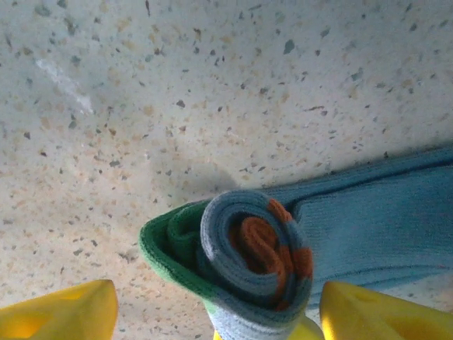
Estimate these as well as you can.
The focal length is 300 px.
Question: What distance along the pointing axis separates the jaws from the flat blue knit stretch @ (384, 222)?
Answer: 4.5 centimeters

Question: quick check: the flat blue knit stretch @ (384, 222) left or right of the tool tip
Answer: right

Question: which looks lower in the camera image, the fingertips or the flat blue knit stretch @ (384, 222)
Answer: the fingertips

